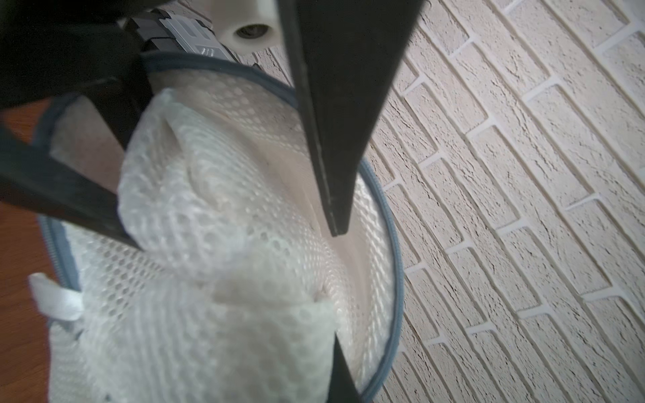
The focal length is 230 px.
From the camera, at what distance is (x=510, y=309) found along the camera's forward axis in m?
0.414

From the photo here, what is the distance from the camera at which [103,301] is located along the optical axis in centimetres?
9.6

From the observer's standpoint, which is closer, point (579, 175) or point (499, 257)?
point (579, 175)

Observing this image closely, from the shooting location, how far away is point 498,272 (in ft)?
1.366

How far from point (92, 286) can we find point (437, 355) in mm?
601

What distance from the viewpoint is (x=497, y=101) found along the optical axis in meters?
0.399

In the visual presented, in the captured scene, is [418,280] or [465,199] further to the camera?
[418,280]

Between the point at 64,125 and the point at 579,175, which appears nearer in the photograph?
the point at 64,125

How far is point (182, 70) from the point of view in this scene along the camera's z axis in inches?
3.58

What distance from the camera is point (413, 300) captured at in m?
0.497

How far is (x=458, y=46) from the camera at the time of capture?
42.2cm

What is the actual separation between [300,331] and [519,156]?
49.6cm

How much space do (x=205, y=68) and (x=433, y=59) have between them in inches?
19.44

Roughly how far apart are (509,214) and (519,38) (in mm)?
276

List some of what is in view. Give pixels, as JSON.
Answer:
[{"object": "laundry bag", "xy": [215, 266]}]

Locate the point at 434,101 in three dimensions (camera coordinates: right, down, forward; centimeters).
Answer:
(24.4, -17.8, 44.8)

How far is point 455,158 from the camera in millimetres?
439

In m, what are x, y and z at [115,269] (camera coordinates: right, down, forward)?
(-0.084, 0.029, 0.097)
